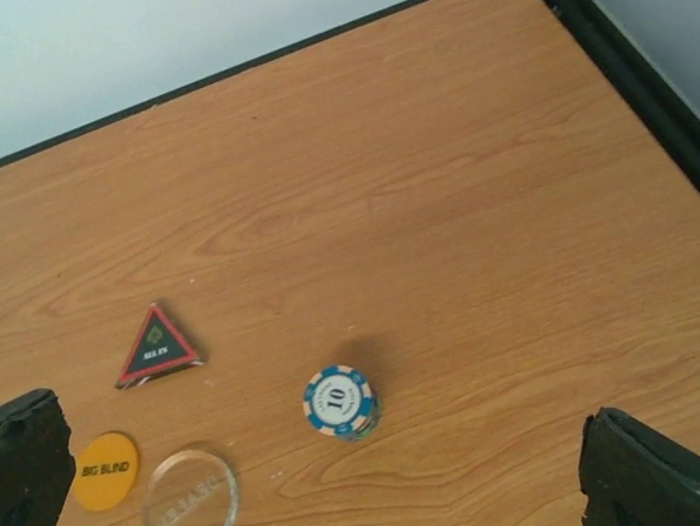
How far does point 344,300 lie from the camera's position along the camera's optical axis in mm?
384

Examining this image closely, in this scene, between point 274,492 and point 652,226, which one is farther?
point 652,226

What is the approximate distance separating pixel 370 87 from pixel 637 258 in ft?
0.841

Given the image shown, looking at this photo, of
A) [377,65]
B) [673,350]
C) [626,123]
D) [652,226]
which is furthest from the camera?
[377,65]

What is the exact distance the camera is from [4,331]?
1.431 ft

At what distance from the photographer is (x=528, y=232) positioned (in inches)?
14.93

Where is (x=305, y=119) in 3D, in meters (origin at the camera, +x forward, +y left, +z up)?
(0.474, 0.039, 0.128)

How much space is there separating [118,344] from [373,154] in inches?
9.84

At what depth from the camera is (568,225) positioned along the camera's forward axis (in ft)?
1.230

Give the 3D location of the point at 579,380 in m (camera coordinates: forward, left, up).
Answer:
(0.327, -0.136, -0.069)

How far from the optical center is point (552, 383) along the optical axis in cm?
33.0

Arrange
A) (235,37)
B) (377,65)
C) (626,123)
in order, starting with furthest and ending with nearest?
1. (235,37)
2. (377,65)
3. (626,123)

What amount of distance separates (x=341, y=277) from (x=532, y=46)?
261mm

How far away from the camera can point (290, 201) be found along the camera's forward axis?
17.10 inches

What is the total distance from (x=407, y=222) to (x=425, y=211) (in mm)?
16

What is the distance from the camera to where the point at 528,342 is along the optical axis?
344 millimetres

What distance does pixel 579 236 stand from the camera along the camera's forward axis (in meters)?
0.370

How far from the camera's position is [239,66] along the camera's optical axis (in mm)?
546

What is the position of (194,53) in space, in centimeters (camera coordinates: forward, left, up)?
(52.9, 15.8, 21.3)

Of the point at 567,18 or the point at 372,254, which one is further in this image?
the point at 567,18

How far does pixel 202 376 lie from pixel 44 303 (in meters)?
0.171

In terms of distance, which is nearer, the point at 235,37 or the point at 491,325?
the point at 491,325

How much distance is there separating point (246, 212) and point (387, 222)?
0.387ft
